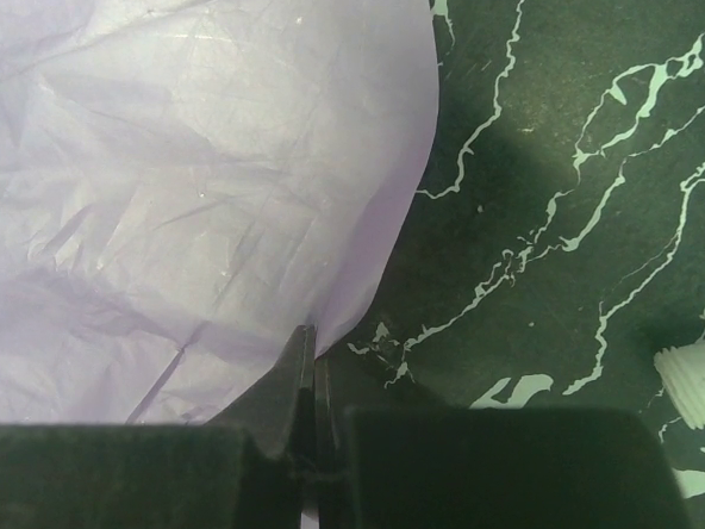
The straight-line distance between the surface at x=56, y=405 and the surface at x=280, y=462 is 0.16 meters.
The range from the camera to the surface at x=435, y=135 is 0.13 meters.
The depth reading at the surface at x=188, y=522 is 0.03 meters.
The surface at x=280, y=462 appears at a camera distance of 0.04 meters.
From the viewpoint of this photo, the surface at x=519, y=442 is 0.03 meters away.
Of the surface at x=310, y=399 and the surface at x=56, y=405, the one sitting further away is the surface at x=56, y=405.
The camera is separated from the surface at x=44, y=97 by 0.14 meters.
